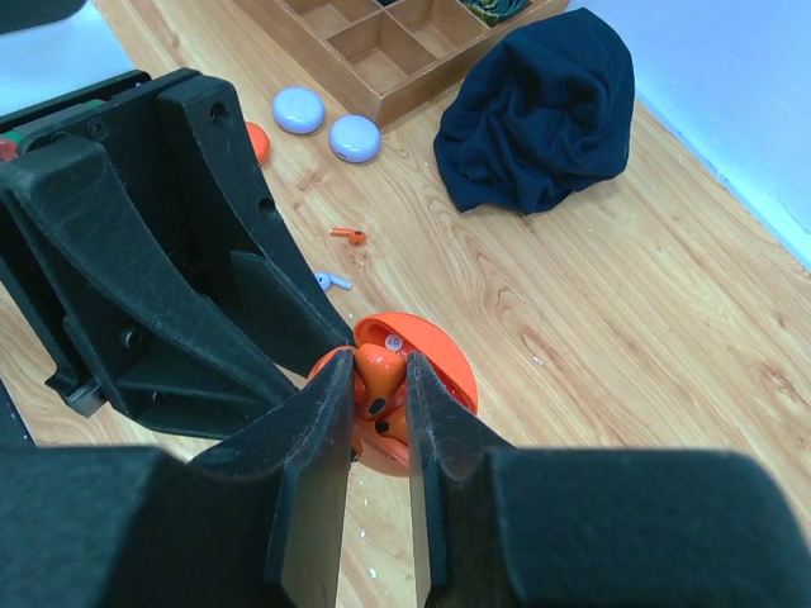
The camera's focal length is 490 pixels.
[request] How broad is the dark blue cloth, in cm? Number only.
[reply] 19.8
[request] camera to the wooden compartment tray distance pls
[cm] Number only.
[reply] 54.1
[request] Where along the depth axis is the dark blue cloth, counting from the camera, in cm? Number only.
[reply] 44.7
